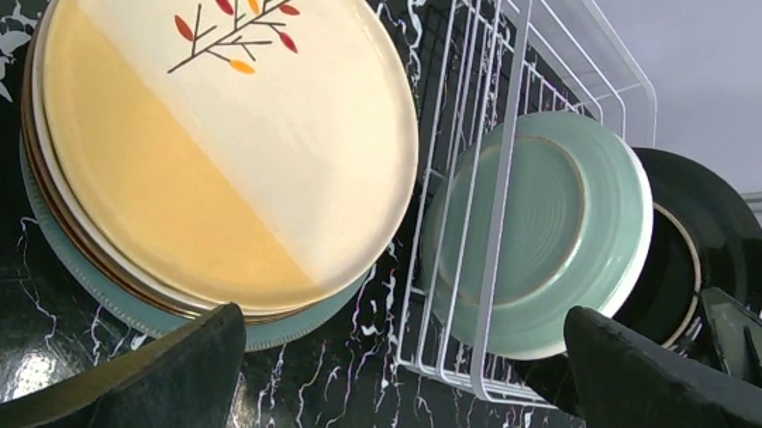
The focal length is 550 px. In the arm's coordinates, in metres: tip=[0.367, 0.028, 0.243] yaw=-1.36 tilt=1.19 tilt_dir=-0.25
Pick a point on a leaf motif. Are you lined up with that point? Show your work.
Leaf motif: at (223, 2)
Where the gripper would land, going straight down: (128, 306)
Gap right in the picture: about 0.021 m
Gap up in the picture: about 0.157 m
Picture right, in the arm's axes = (cos(yaw), sin(yaw)) = (cos(-1.36), sin(-1.36)) = (0.209, -0.978)
Picture up, in the arm's axes = (-sin(yaw), cos(yaw)) = (0.978, 0.209)
Move = gap right * picture right + gap up * picture up = 0.021 * (0.209, -0.978) + 0.157 * (0.978, 0.209) = (0.158, 0.012) m
Target = tip + move = (0.367, 0.028) + (0.158, 0.012) = (0.525, 0.040) m
Distance to move = sqrt(0.158^2 + 0.012^2) = 0.158 m
Lined up (within 0.02 m)? 0.158 >= 0.02, so no
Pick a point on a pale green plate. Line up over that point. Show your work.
Pale green plate: at (579, 206)
Where the gripper would land, going straight down: (128, 306)
Gap right in the picture: about 0.241 m
Gap up in the picture: about 0.072 m
Picture right, in the arm's axes = (cos(yaw), sin(yaw)) = (cos(-1.36), sin(-1.36)) = (0.209, -0.978)
Picture up, in the arm's axes = (-sin(yaw), cos(yaw)) = (0.978, 0.209)
Move = gap right * picture right + gap up * picture up = 0.241 * (0.209, -0.978) + 0.072 * (0.978, 0.209) = (0.121, -0.221) m
Target = tip + move = (0.367, 0.028) + (0.121, -0.221) = (0.488, -0.193) m
Distance to move = sqrt(0.121^2 + (-0.221)^2) = 0.252 m
Lined up already (within 0.02 m)? 0.252 >= 0.02, so no
